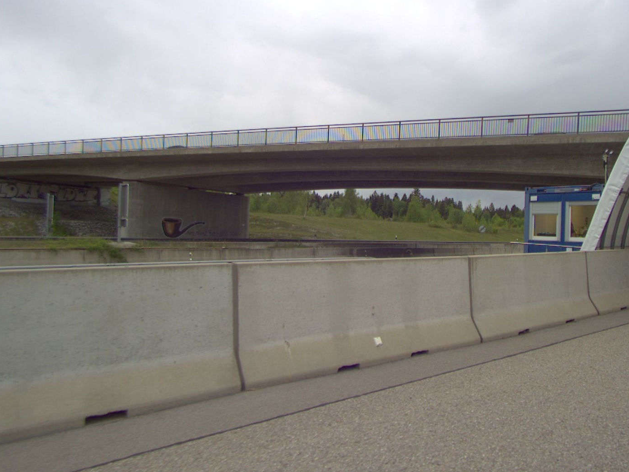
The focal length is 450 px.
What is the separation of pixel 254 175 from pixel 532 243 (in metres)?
30.5

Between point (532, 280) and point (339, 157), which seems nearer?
point (532, 280)

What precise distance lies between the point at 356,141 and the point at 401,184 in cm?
1219

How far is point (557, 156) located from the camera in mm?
25535

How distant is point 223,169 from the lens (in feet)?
121

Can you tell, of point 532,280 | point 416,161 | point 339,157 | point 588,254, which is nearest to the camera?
point 532,280

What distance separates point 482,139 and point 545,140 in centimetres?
338

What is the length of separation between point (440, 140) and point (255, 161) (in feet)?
49.3

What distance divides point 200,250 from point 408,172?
1768 cm

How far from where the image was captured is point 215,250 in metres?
25.6

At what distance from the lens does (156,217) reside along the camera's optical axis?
42.7 meters

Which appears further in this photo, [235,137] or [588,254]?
[235,137]

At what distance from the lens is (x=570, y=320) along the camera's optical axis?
295 inches

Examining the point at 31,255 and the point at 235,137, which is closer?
the point at 31,255

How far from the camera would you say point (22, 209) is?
173 ft

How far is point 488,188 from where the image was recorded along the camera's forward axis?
36.9m

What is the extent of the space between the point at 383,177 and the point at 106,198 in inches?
1651

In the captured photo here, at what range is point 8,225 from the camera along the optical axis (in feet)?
141

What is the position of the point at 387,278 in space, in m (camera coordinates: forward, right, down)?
(5.38, 0.88, 0.49)

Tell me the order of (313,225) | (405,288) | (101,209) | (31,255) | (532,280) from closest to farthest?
(405,288), (532,280), (31,255), (101,209), (313,225)

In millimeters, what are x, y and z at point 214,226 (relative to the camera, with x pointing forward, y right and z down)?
(46609, -10196, -898)

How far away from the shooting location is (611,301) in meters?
8.49

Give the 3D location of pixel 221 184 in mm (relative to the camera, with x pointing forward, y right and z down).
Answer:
(43328, -8825, -4757)
